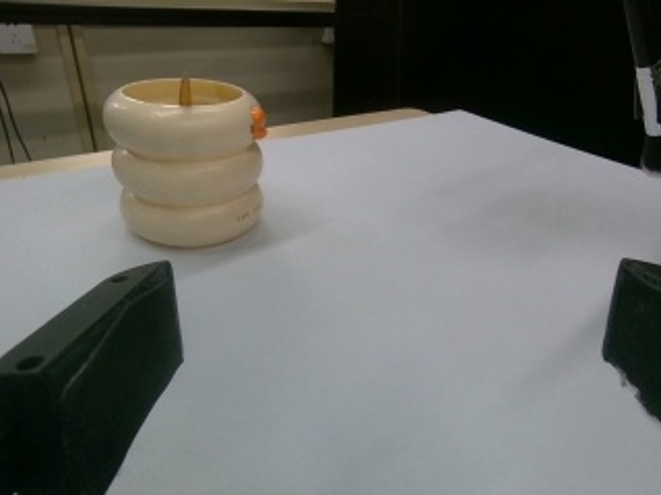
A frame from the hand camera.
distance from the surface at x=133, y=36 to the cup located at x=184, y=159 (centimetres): 135.3
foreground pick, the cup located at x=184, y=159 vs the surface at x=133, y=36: cup located at x=184, y=159
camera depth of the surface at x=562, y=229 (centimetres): 39.0
